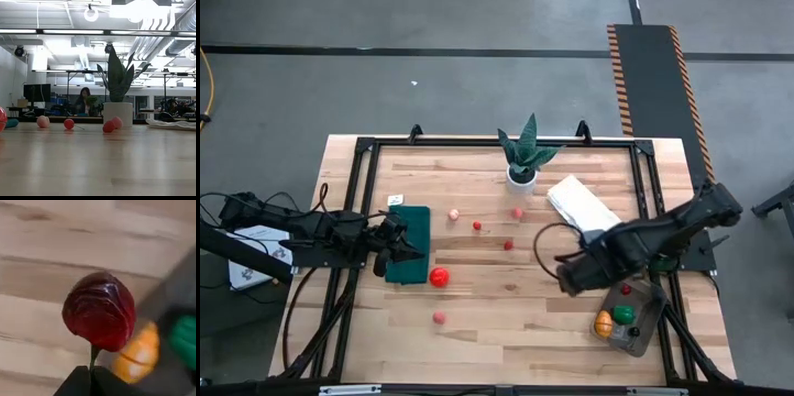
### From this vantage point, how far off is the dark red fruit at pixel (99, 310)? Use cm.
10.7 centimeters

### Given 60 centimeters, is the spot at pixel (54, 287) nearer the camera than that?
yes

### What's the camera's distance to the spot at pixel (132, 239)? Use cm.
30.5 centimeters

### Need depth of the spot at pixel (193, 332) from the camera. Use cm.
29.9 centimeters

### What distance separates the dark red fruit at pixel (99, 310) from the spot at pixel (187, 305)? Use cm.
24.1 centimeters

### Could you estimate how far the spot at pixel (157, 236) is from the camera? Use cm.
30.7 centimeters

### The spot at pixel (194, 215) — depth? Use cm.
30.5 centimeters

